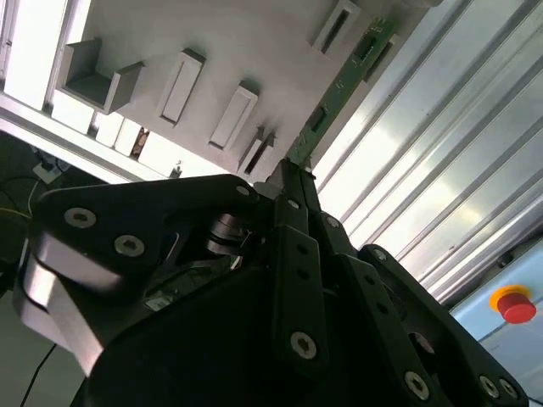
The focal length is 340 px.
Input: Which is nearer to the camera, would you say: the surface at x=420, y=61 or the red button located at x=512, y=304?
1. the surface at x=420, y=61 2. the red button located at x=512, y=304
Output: 1. the surface at x=420, y=61
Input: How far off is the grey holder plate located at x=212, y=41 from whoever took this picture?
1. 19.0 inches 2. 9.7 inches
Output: 2. 9.7 inches
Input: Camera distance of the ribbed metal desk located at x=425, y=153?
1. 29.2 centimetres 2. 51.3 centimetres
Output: 1. 29.2 centimetres
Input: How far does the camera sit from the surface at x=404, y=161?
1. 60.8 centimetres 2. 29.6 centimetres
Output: 2. 29.6 centimetres
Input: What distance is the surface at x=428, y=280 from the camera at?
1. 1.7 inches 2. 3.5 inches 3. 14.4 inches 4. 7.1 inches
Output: 3. 14.4 inches
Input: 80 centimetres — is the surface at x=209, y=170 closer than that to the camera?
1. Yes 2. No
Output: 1. Yes
